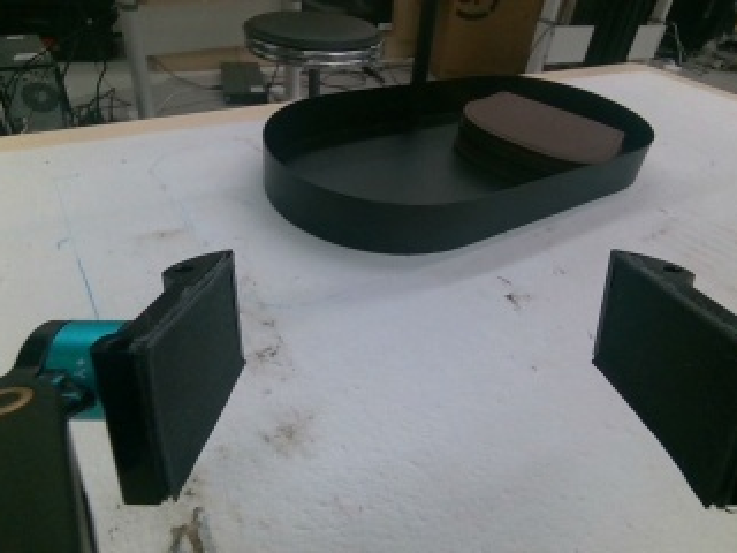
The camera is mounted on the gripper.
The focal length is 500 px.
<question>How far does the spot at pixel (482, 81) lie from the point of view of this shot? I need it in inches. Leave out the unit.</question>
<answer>16.5</answer>
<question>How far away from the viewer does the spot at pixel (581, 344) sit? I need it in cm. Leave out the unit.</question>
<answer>22.1</answer>
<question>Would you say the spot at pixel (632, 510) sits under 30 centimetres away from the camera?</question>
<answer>Yes.</answer>
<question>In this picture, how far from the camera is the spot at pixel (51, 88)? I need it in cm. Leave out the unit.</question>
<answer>132.7</answer>
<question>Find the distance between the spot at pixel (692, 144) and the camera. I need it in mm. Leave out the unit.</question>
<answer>430</answer>
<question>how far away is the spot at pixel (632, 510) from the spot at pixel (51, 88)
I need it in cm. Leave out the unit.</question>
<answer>159.6</answer>
